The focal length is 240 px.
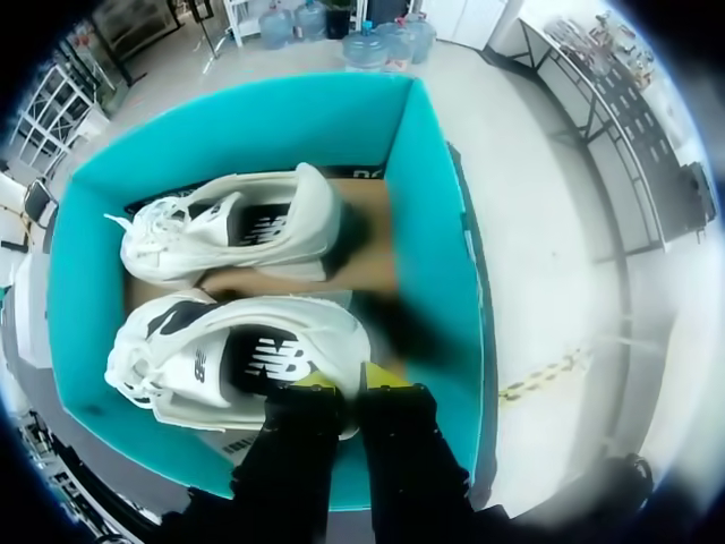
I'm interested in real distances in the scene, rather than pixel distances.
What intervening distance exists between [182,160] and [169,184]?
0.195ft

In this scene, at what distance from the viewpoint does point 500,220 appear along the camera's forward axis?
3.623 ft

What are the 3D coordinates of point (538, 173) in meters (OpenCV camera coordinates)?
(1.275, -0.699, 1.180)

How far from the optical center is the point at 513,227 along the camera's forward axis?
3.626 ft

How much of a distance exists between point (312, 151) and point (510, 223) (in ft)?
4.211

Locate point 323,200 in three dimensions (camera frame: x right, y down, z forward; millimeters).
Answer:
(-21, -50, 154)

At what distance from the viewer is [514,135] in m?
1.218

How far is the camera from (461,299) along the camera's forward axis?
0.122 m

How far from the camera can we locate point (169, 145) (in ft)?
0.508

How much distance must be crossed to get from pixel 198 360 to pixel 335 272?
16.4 cm

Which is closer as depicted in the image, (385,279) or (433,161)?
(433,161)

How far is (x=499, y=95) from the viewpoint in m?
1.289

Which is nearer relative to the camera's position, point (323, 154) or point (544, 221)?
point (323, 154)

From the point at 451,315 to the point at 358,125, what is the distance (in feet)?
0.567

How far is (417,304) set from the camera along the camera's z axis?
0.198 metres

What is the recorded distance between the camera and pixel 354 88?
0.140 metres

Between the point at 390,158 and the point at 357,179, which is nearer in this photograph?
the point at 390,158

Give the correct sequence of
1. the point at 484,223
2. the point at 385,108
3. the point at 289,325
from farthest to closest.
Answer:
1. the point at 484,223
2. the point at 385,108
3. the point at 289,325

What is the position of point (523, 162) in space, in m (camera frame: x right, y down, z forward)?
(1.143, -0.758, 1.182)

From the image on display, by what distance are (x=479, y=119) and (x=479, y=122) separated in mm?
41

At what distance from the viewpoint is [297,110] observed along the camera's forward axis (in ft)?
0.517

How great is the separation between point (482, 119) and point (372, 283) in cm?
167.8

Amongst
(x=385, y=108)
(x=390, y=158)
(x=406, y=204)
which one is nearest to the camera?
(x=385, y=108)
